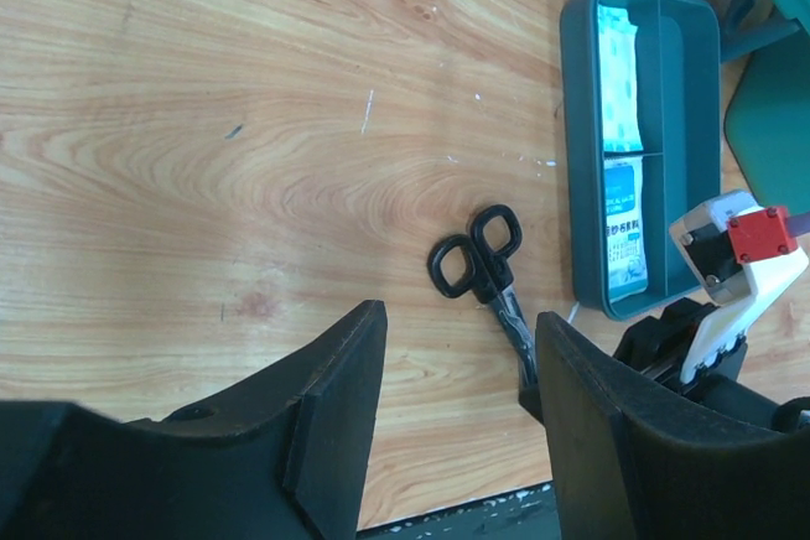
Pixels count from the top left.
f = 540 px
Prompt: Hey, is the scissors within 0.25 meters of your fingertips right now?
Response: Yes.

